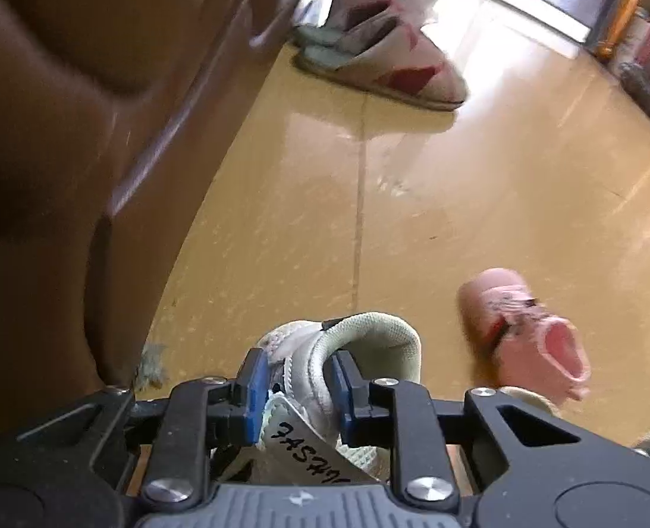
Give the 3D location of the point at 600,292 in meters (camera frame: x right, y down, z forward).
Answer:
(0.318, 0.035, 0.443)

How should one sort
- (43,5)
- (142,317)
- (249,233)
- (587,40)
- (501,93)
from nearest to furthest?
(43,5)
(142,317)
(249,233)
(501,93)
(587,40)

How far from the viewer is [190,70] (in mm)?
182

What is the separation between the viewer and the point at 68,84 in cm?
8.4

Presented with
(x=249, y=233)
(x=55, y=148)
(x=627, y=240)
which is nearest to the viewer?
(x=55, y=148)

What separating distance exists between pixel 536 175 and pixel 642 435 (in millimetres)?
372

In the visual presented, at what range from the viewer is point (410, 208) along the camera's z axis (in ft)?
1.394

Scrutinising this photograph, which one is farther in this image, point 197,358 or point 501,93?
point 501,93

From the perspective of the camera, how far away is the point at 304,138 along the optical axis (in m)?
0.445

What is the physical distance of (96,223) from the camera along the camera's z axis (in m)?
0.128

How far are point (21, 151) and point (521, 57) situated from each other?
1.226 m

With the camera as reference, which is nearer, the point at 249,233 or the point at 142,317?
the point at 142,317

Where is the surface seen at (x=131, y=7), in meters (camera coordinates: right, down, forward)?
(-0.051, -0.068, 0.096)

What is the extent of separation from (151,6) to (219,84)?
0.467ft

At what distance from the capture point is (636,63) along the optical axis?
1394 millimetres

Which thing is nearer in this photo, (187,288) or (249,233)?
(187,288)

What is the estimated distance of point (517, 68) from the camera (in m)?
0.909

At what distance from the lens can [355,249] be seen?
0.367 metres

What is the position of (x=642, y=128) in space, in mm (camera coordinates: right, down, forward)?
(1004, -414, 1089)

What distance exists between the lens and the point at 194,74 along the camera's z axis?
19.4cm

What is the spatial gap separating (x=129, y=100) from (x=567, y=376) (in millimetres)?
302

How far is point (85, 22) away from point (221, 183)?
29.0 cm

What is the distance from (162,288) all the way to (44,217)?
16.6 centimetres
